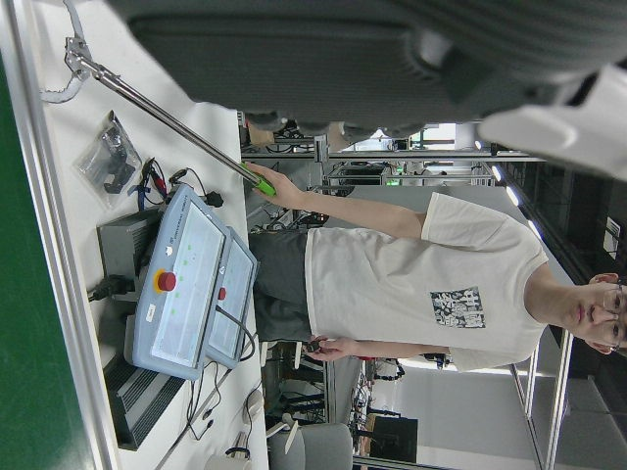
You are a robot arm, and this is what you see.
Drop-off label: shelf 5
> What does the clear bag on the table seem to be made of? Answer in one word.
Plastic
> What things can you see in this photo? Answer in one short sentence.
I can see a person in a white T-shirt, a reacher tool with a green handle, two tablet-like control panels, a clear plastic bag, cables, dark metal boxes and a chair.
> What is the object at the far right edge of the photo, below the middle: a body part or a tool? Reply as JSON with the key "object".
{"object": "body part"}
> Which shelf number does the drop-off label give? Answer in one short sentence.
The label gives shelf 5.
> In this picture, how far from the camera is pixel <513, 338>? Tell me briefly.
Estimated at 110.3 centimetres.
